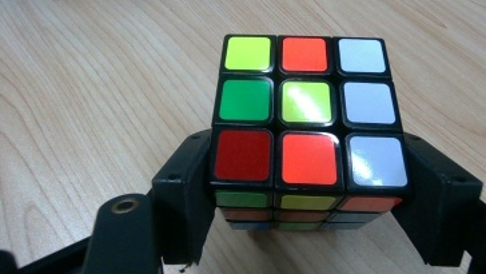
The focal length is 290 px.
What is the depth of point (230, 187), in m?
0.068
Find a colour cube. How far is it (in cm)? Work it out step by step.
Position in the image: (309, 173)
Opposite edges: (212, 132), (401, 132)
Span in pixels = 401 - 212 = 189 px
Physical span ≈ 4.8 cm
Depth = focal length · physical span / span in pixels = 290 · 4.8 / 189 = 7.4 cm
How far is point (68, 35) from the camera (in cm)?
18.6
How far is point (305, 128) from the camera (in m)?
0.074
